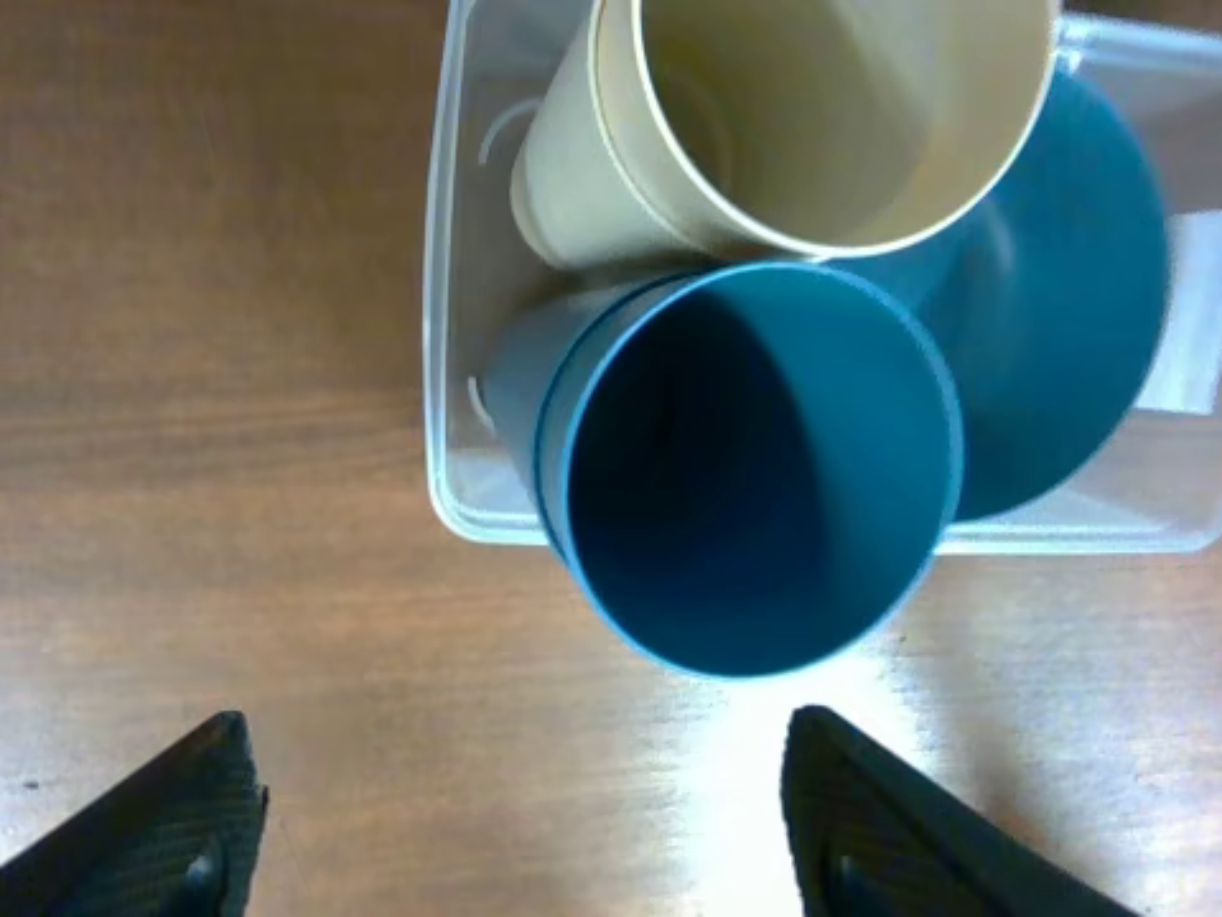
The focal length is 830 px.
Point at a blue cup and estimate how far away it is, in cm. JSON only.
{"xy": [655, 424], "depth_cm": 34.0}
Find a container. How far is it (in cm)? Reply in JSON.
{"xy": [1220, 98], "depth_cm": 30.6}
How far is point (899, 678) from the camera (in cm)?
42.6
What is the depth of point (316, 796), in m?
0.385
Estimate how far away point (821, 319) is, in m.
0.189
